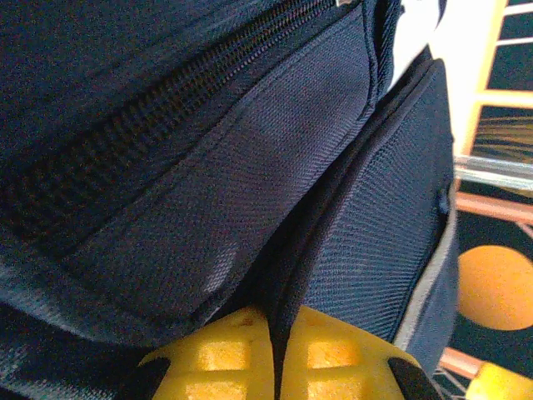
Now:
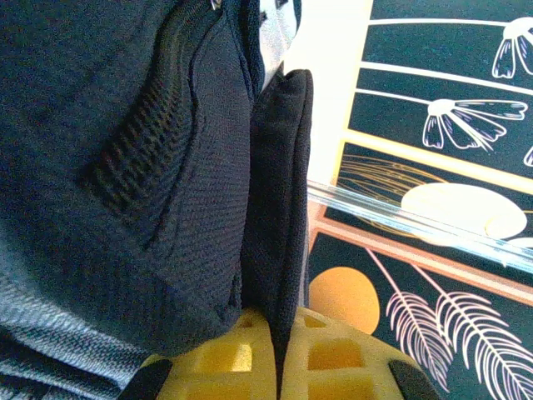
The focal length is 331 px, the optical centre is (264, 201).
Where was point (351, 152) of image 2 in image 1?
[489, 115]
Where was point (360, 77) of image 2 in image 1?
[504, 26]
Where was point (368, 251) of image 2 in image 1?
[519, 225]
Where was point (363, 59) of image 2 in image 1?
[509, 4]
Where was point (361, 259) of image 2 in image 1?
[510, 235]
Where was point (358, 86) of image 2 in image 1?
[501, 37]
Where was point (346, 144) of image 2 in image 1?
[484, 107]
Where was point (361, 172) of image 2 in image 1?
[503, 136]
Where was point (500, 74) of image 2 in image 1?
out of view
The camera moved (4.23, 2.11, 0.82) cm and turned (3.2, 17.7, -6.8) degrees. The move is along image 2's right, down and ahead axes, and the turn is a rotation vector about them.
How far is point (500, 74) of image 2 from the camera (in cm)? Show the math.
Match in image 1: out of view, so can't triangulate
Estimated depth ≈ 42.5 cm
